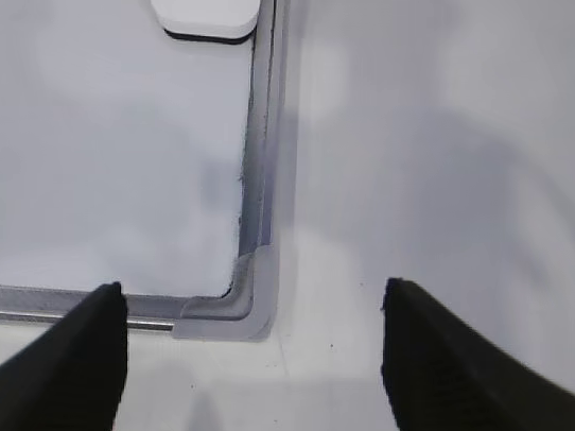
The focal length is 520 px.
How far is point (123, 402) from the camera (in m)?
0.255
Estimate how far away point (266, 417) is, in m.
0.255
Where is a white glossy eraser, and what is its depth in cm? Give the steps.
Pixel: (196, 2)
Edge pixels: (152, 5), (259, 5)
Size in pixels = 259 - 152 = 107 px
Actual size ~ 6.0 cm
Distance from the camera = focal length * actual size / size in pixels = 520 * 6.0 / 107 = 29.2 cm
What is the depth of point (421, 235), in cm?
28.6
